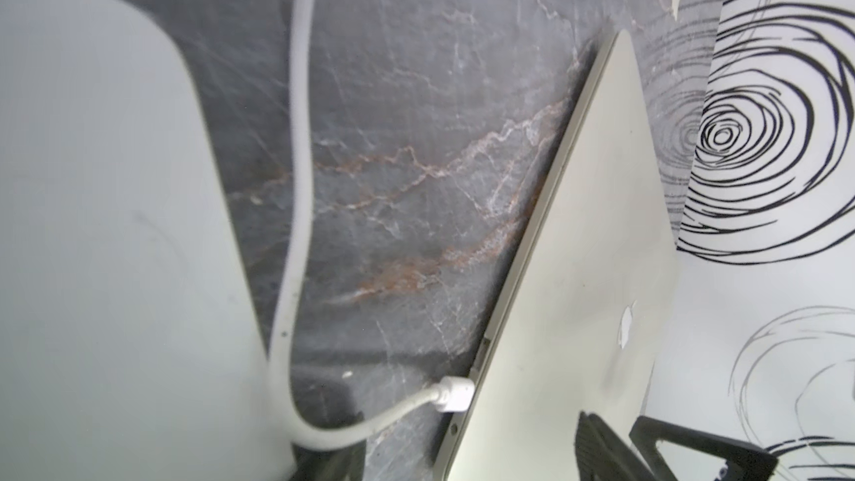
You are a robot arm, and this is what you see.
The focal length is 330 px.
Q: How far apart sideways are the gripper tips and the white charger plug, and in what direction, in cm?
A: left by 0.5
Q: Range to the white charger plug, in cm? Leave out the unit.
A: 11.5
